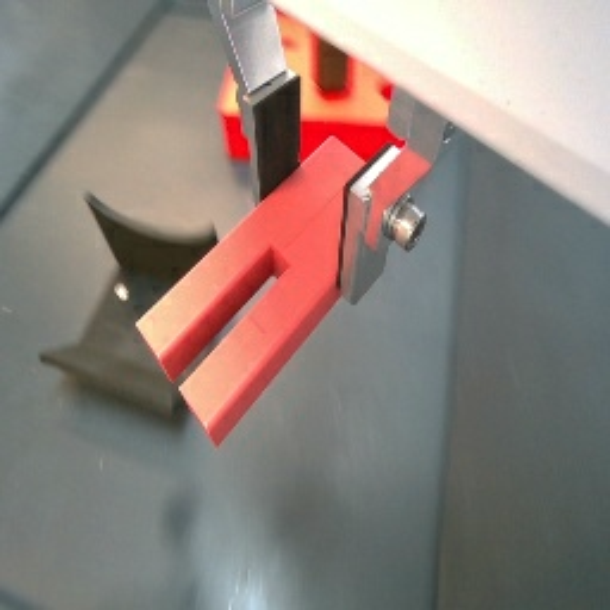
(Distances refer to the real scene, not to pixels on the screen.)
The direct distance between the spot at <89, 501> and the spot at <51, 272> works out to 19.4 centimeters.
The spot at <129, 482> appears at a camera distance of 28.8 centimeters.
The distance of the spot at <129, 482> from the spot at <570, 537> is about 32.5 centimeters.
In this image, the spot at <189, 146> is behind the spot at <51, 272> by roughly 8.0 centimeters.
